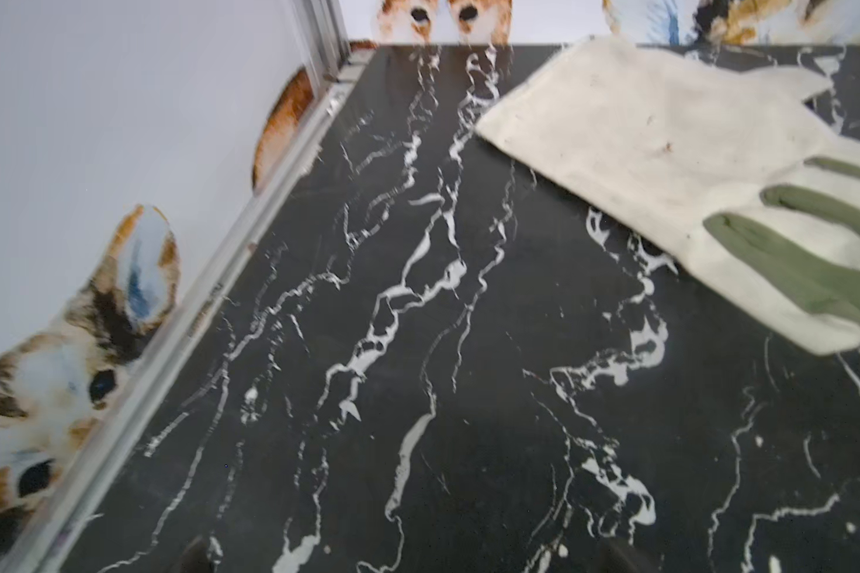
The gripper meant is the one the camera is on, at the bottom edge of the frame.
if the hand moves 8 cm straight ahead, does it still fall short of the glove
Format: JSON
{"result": true}
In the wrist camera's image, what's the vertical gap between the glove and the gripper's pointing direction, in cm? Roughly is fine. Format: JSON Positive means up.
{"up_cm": 4}
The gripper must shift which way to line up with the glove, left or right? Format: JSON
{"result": "right"}
